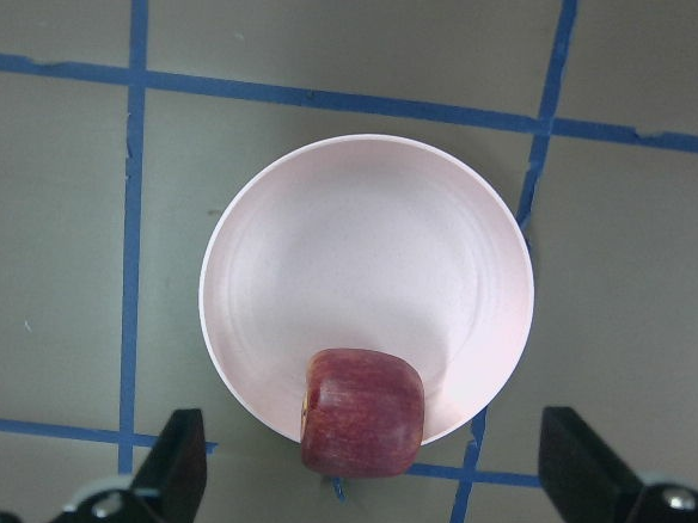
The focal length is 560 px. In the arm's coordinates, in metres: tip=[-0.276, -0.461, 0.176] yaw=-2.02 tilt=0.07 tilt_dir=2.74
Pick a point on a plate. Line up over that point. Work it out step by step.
Plate: pixel (356, 239)
Spot straight below the gripper: (354, 262)
Offset right in the picture ≈ 0.002 m
Offset up in the picture ≈ 0.014 m
Picture right, in the arm's axes = (cos(yaw), sin(yaw)) = (cos(-2.02), sin(-2.02)) = (-0.434, -0.901)
Picture up, in the arm's axes = (-sin(yaw), cos(yaw)) = (0.901, -0.434)
Move = offset right × picture right + offset up × picture up = 0.002 × (-0.434, -0.901) + 0.014 × (0.901, -0.434) = (0.012, -0.008) m
Goal = tip + move = (-0.276, -0.461) + (0.012, -0.008) = (-0.264, -0.469) m
Length of the move = √(0.012² + (-0.008)²) = 0.014 m
Lined up before moving (within 0.02 m)? 0.014 < 0.02, so yes
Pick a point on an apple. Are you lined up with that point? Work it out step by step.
Apple: pixel (362, 412)
Spot straight below the gripper: (354, 262)
Offset right in the picture ≈ 0.002 m
Offset up in the picture ≈ -0.064 m
Picture right, in the arm's axes = (cos(yaw), sin(yaw)) = (cos(-2.02), sin(-2.02)) = (-0.434, -0.901)
Picture up, in the arm's axes = (-sin(yaw), cos(yaw)) = (0.901, -0.434)
Move = offset right × picture right + offset up × picture up = 0.002 × (-0.434, -0.901) + (-0.064) × (0.901, -0.434) = (-0.059, 0.026) m
Goal = tip + move = (-0.276, -0.461) + (-0.059, 0.026) = (-0.335, -0.435) m
Length of the move = √((-0.059)² + 0.026²) = 0.064 m
Lined up (within 0.02 m)? 0.064 ≥ 0.02, so no
